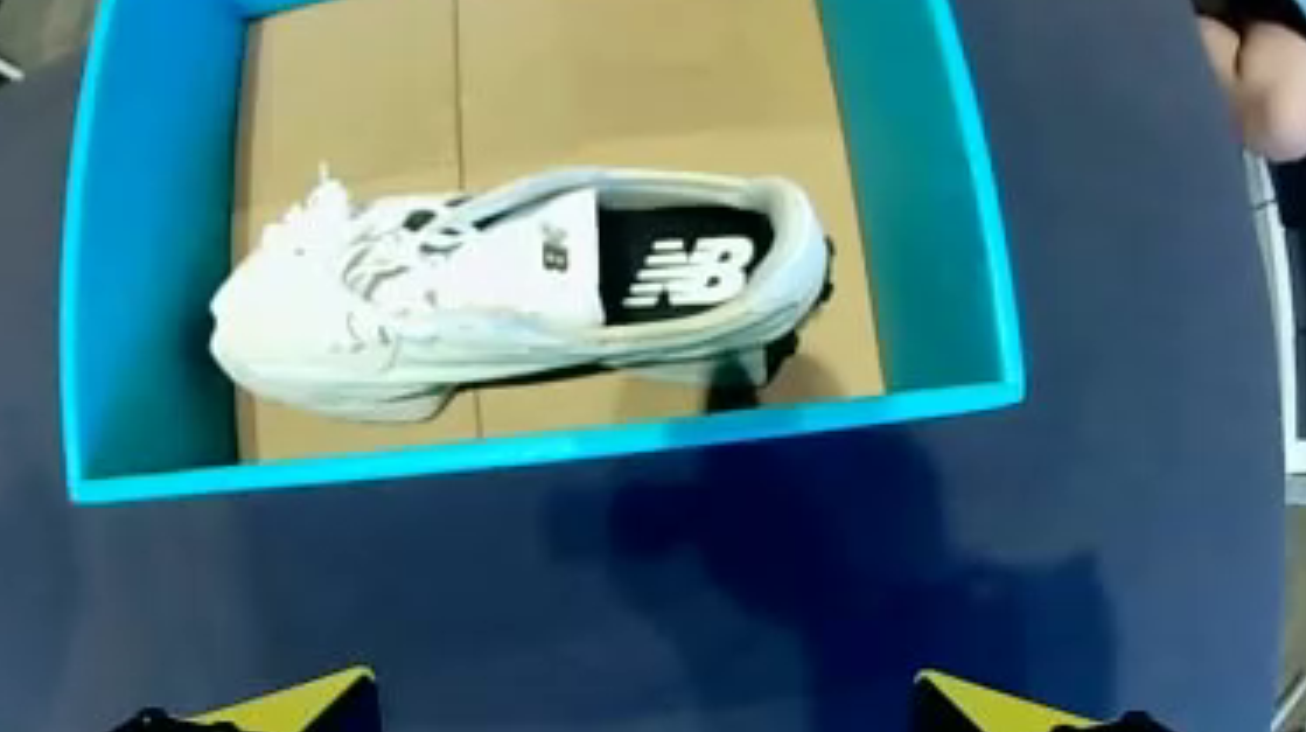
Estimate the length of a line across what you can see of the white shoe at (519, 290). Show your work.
Physical size ~ 7.6 cm
Opposite edges: (515, 182), (523, 375)
Size in pixels = sqrt((523 - 515)**2 + (375 - 182)**2) = 193 px
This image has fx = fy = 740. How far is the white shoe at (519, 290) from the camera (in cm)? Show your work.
Distance = focal length * physical size / size in pixels = 740 * 7.6 / 193 = 29.1 cm
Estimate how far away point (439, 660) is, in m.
0.372
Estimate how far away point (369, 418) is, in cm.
36.2
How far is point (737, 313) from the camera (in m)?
0.273
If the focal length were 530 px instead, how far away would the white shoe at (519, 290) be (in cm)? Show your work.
Distance = focal length * physical size / size in pixels = 530 * 7.6 / 193 = 20.9 cm
